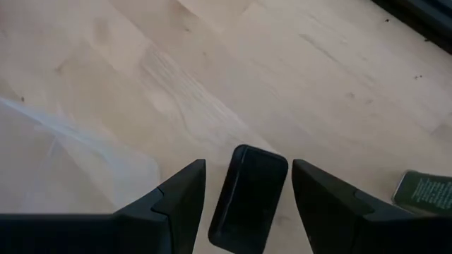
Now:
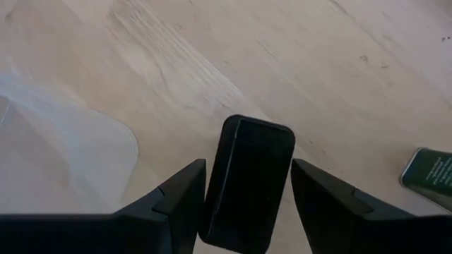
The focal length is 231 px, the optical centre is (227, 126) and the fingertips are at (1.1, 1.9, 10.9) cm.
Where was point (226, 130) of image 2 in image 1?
[235, 157]
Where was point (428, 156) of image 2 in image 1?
[414, 177]
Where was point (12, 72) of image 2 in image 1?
[58, 113]
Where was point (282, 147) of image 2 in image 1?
[278, 172]
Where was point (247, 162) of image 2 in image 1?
[253, 184]
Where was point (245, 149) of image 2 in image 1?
[249, 172]
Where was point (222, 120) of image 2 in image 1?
[232, 149]
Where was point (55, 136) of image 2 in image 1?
[91, 166]
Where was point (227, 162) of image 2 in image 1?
[234, 182]
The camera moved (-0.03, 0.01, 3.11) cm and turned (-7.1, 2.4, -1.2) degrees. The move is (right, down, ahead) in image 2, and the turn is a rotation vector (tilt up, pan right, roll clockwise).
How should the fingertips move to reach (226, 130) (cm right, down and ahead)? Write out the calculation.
In image 1: (235, 157)
Lens distortion: small
Corrected for the turn = (235, 157) rotated by (7.1, -2.4, 1.2) degrees = (225, 128)
Shift in y = 128 − 130 = -2 px, too small to triangulate
Depth by eye ≈ 10.5 cm
Right of the camera = (x − centre x) × depth / focal length = (226 − 227) × 10.5 / 231 = 0.0 cm
Down from the camera = (y − centre y) × depth / focal length = (130 − 126) × 10.5 / 231 = 0.2 cm
Offset = (right, down, depth) − fingertips = (0.0, 0.2, 10.5) − (1.1, 1.9, 10.9) = (-1.1, -1.7, -0.4) cm
Between the fingers? maybe
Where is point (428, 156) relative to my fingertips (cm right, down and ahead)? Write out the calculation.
In image 1: (414, 177)
Lens distortion: small
Corrected for the turn = (414, 177) rotated by (7.1, -2.4, 1.2) degrees = (394, 150)
Shift in x = 394 − 428 = -34 px
Pixels from centre = 394 − 227 = 167 px
Depth = (focal length × move right − pixels from centre × move ahead) / shift = (231 × (-0.03) − 167 × 3.11) / (-34) = (-6.93 − 519.37) / (-34) = -526.3 / (-34) = 15.5 cm
Right of the camera ≈ 13.7 cm
Down from the camera ≈ 2.0 cm
Offset = (right, down, depth) − fingertips = (13.7, 2.0, 15.5) − (1.1, 1.9, 10.9) = (12.6, 0.1, 4.6) cm
Between the fingers? no
